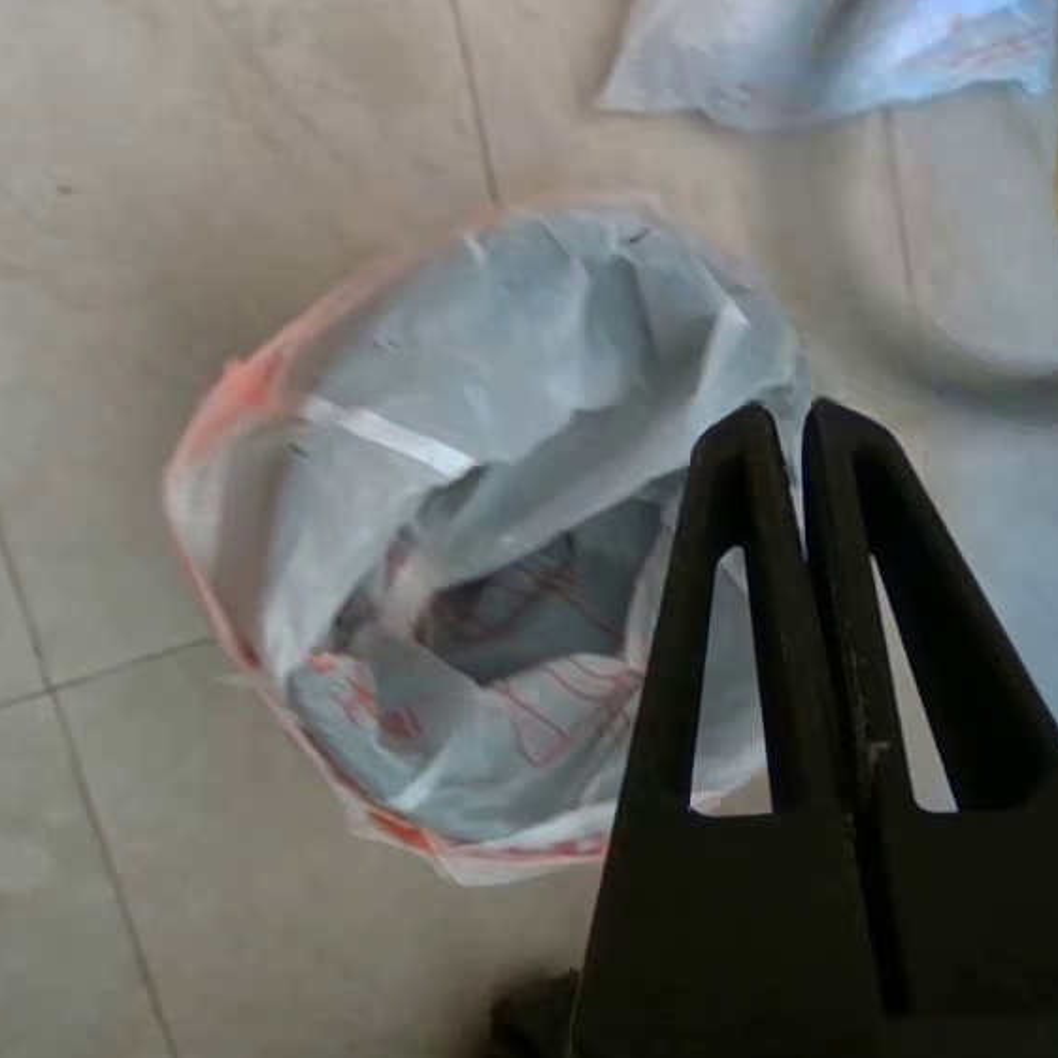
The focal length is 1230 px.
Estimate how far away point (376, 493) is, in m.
0.429
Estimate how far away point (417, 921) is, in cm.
77.2
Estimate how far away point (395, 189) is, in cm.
70.2
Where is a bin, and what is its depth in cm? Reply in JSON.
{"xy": [512, 564], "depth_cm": 60.8}
